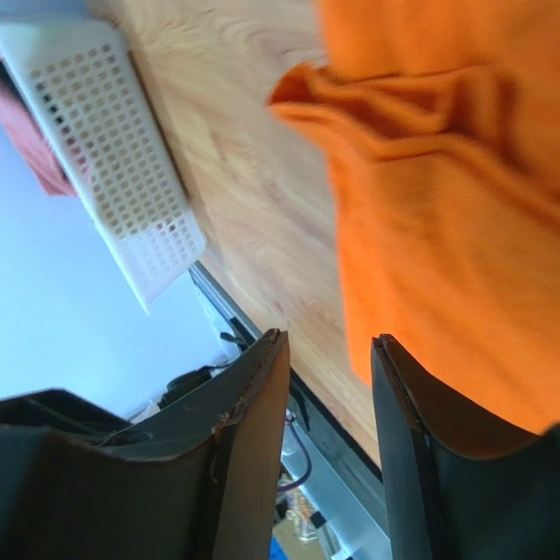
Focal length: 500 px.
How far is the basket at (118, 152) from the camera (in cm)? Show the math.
True span ≈ 10.6 cm
Edges: (57, 158), (149, 106)
Apparent span = √((149 - 57)² + (158 - 106)²) = 106 px
Depth = focal length · true span / apparent span = 500 · 10.6 / 106 = 50.0 cm
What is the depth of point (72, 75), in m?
0.46
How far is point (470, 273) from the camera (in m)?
0.19
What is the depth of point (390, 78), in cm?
18.2
